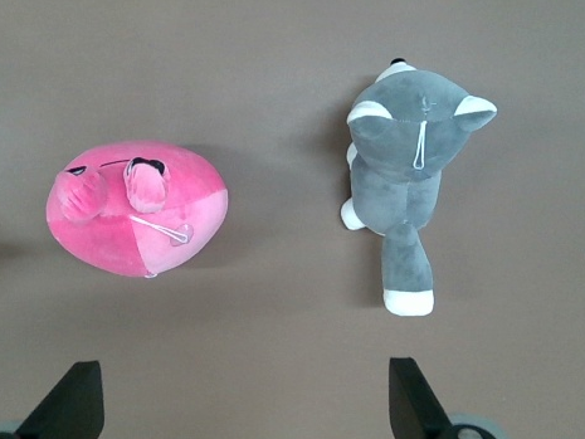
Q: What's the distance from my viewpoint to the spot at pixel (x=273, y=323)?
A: 0.633 m.
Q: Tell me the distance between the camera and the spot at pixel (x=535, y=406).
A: 0.665 m.
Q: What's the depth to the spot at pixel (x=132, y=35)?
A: 0.575 m.
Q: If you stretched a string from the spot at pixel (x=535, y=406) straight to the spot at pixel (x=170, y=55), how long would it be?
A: 0.656 m.
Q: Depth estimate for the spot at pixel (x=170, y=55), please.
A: 0.581 m.
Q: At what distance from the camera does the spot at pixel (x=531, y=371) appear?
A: 0.659 m.
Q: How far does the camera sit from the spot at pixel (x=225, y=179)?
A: 0.605 m.
